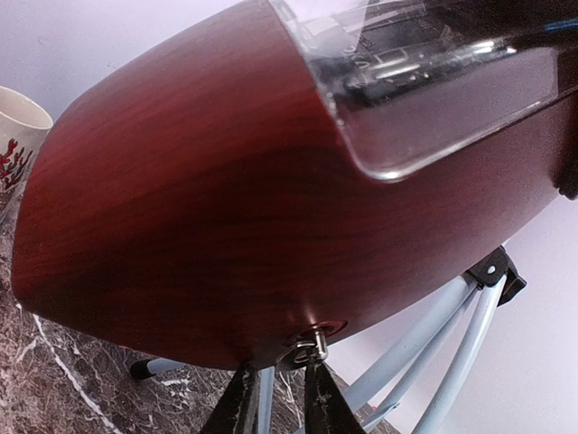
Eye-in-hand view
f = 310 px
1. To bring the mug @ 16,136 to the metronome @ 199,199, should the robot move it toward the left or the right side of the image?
right
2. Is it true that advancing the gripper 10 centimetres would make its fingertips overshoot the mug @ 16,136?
no
